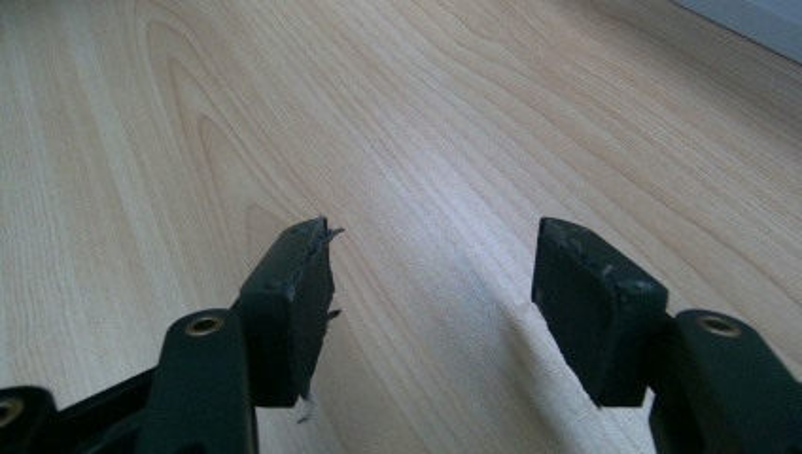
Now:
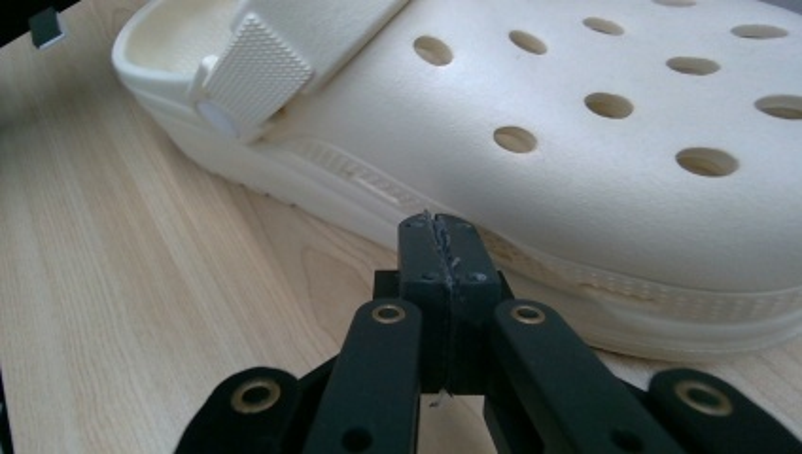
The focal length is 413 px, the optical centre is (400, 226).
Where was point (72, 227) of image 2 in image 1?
[25, 156]
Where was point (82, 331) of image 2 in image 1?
[23, 261]
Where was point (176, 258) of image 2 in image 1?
[125, 199]
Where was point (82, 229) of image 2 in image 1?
[35, 159]
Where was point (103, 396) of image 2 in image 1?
[35, 325]
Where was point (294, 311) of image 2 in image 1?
[230, 265]
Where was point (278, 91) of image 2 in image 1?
moved
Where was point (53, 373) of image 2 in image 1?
out of view
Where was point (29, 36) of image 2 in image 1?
out of view
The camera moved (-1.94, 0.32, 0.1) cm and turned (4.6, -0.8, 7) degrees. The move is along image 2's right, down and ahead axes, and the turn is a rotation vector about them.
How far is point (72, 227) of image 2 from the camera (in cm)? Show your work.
In image 1: (25, 156)
Lens distortion: small
Corrected for the turn = (25, 156) rotated by (-4.6, 0.8, -7) degrees = (34, 235)
Parallax in x = 34 − 72 = -38 px
Pixels from centre = 34 − 400 = -366 px
Depth = (focal length × move right − pixels from centre × move ahead) ÷ parallax = (413 × (-1.94) − (-366) × 0.1) ÷ (-38) = (-801.22 − (-36.6)) ÷ (-38) = -764.62 ÷ (-38) = 20.1 cm
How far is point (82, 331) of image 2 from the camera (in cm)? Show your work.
In image 1: (23, 261)
Lens distortion: small
Corrected for the turn = (23, 261) rotated by (-4.6, 0.8, -7) degrees = (37, 340)
Parallax in x = 37 − 82 = -45 px
Pixels from centre = 37 − 400 = -363 px
Depth = (focal length × move right − pixels from centre × move ahead) ÷ parallax = (413 × (-1.94) − (-363) × 0.1) ÷ (-45) = (-801.22 − (-36.3)) ÷ (-45) = -764.92 ÷ (-45) = 17.0 cm
